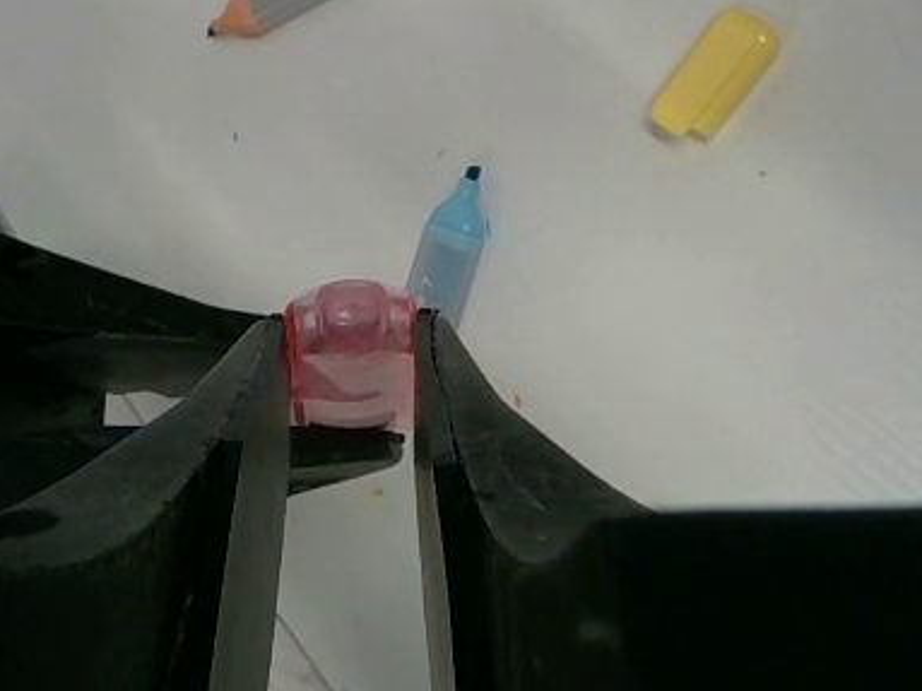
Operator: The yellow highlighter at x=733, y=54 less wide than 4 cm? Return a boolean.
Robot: true
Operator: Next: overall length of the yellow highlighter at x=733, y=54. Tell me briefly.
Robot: close to 4.6 cm
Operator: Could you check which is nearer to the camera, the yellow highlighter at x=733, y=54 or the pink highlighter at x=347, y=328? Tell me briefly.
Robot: Should be the pink highlighter.
